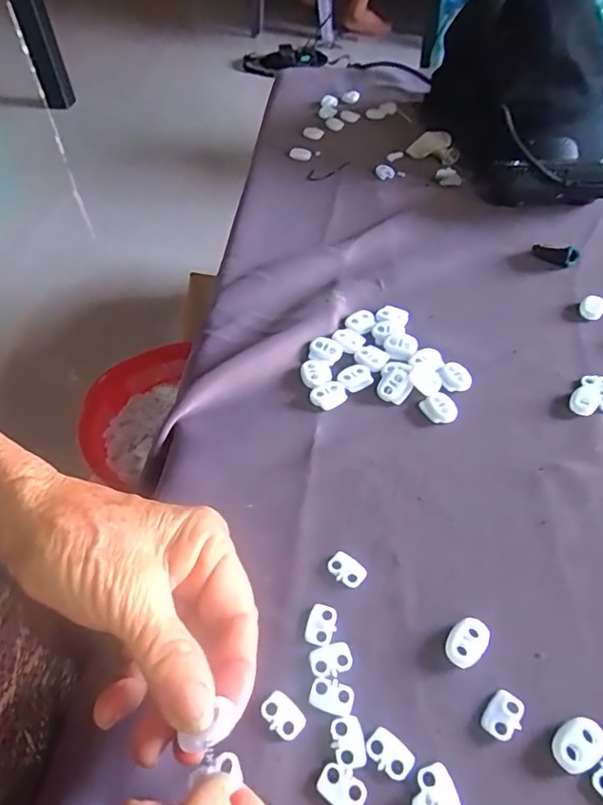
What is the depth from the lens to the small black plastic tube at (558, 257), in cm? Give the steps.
Edges: (531, 253), (579, 256)
Physical span parallel to the image plane ≈ 3.8 cm
Apparent span = sqrt((579 - 531)^2 + (256 - 253)^2) = 48 px
Focal length ≈ 540 px
Distance = focal length * physical span / apparent span = 540 * 3.8 / 48 = 42.8 cm
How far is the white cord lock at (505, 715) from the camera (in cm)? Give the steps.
Edges: (517, 698), (491, 736)
Physical span parallel to the image plane ≈ 1.9 cm
Apparent span = sqrt((517 - 491)^2 + (736 - 698)^2) = 46 px
Distance = focal length * physical span / apparent span = 540 * 1.9 / 46 = 22.3 cm
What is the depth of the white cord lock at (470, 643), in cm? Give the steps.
Edges: (481, 621), (452, 664)
Physical span parallel to the image plane ≈ 2.3 cm
Apparent span = sqrt((481 - 452)^2 + (664 - 621)^2) = 52 px
Distance = focal length * physical span / apparent span = 540 * 2.3 / 52 = 23.9 cm
